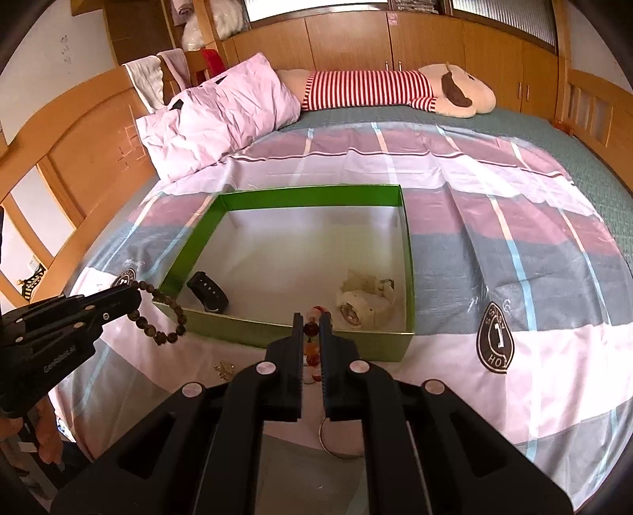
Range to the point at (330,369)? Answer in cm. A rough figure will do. about 8 cm
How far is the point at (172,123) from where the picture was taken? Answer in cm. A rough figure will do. about 60 cm
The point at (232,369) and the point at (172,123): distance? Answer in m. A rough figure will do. about 0.75 m
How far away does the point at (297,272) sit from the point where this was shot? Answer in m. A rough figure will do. about 0.32 m
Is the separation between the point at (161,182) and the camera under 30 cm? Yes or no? no
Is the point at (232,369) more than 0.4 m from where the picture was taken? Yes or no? no
